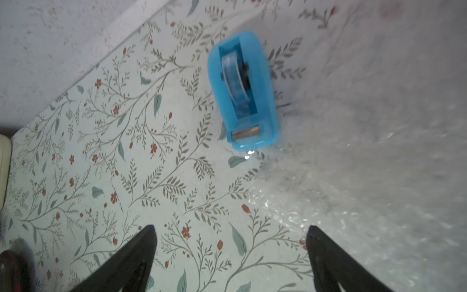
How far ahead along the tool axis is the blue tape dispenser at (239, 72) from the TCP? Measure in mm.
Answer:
83 millimetres more.
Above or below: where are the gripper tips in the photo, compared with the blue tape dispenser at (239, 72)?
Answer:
The gripper tips appear below the blue tape dispenser at (239, 72) in the photo.
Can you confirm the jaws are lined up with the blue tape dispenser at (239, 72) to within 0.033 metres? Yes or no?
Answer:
no
